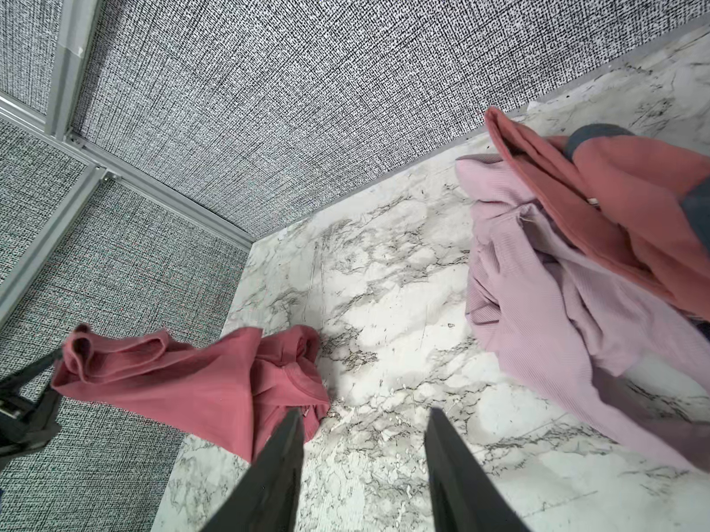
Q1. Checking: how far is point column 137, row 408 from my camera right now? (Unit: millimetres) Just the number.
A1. 374

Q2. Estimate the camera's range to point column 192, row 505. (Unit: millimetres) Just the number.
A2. 572

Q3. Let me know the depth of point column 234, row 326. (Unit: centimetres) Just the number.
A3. 76.7

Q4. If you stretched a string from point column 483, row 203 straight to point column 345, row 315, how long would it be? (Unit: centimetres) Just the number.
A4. 28.9

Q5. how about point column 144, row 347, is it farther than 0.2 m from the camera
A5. Yes

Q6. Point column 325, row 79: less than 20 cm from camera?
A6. No

